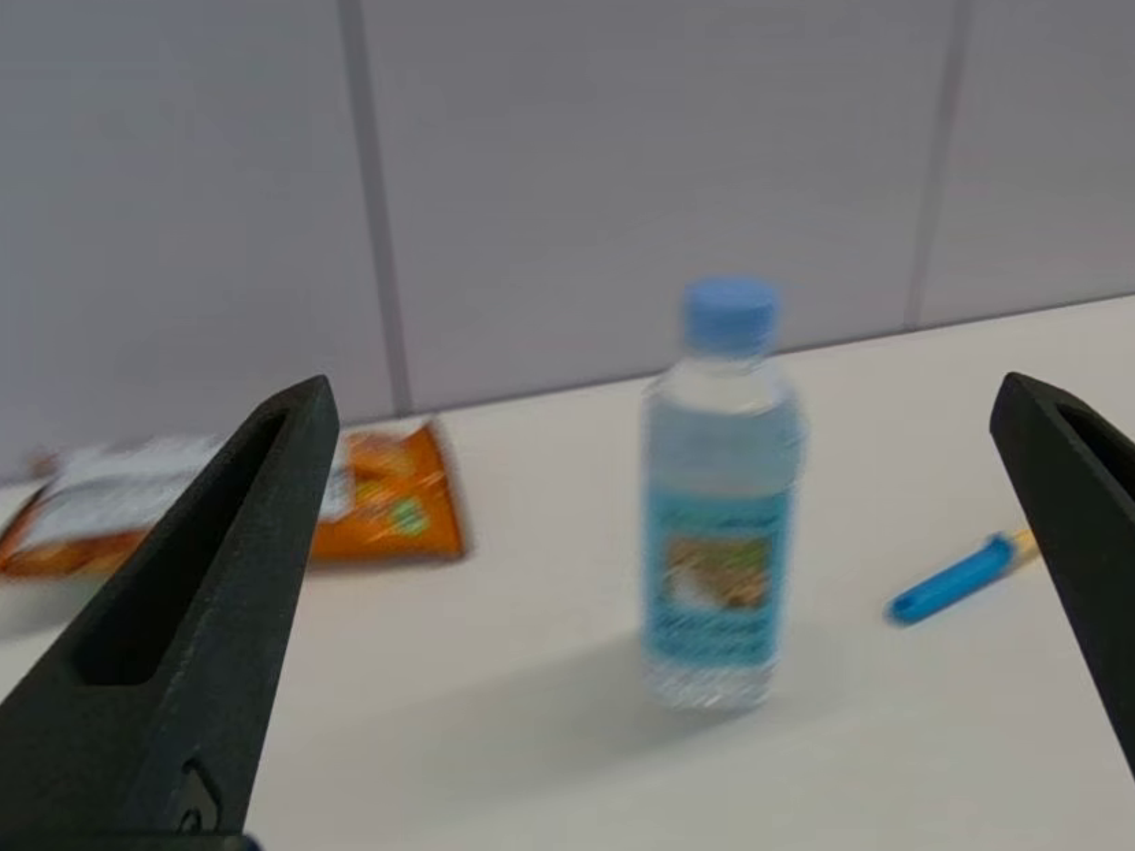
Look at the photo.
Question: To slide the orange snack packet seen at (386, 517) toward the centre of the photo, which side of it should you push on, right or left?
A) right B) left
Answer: B) left

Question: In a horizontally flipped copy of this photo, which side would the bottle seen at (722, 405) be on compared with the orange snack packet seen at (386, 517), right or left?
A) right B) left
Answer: B) left

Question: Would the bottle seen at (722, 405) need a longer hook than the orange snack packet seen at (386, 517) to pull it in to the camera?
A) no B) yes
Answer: A) no

